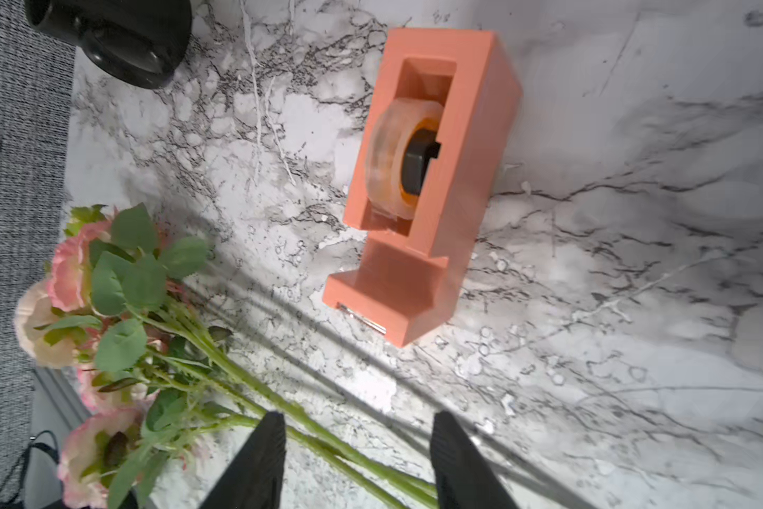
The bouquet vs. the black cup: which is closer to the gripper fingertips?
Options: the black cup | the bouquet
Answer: the bouquet
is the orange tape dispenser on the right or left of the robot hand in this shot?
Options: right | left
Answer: right
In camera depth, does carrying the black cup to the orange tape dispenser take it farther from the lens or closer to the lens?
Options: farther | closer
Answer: closer
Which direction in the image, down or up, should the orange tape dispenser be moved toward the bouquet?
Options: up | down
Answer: down
